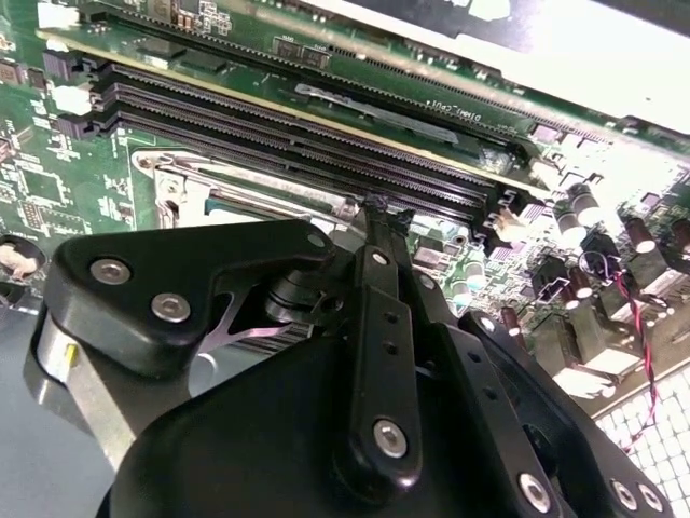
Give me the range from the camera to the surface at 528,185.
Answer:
Around 11.3cm.
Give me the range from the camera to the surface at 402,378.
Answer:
Around 7.5cm.
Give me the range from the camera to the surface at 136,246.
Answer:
Around 8.1cm.
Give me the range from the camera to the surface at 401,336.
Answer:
Around 8.6cm.
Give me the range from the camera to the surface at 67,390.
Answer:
Around 7.8cm.
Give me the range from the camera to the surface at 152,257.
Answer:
Around 8.0cm.
